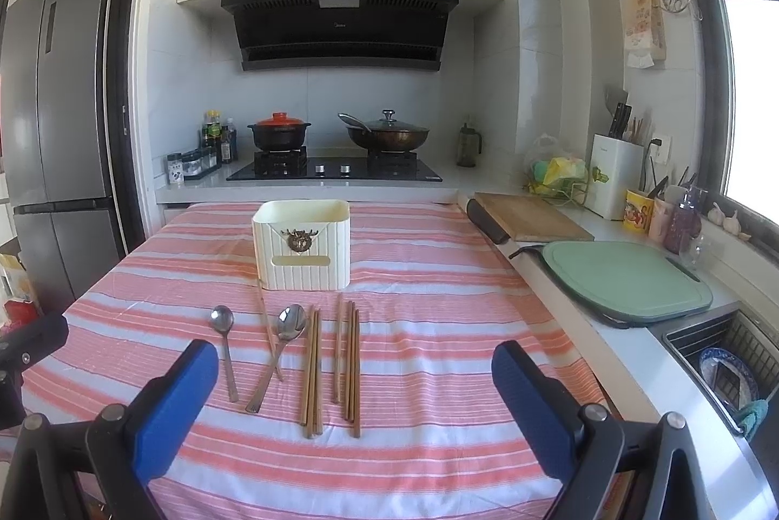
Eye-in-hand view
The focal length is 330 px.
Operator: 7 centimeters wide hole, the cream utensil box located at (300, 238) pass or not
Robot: No
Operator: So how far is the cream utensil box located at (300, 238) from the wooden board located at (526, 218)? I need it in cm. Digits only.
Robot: 52.0
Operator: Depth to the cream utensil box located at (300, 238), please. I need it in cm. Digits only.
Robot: 52.4
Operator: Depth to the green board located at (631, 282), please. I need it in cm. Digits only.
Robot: 43.0
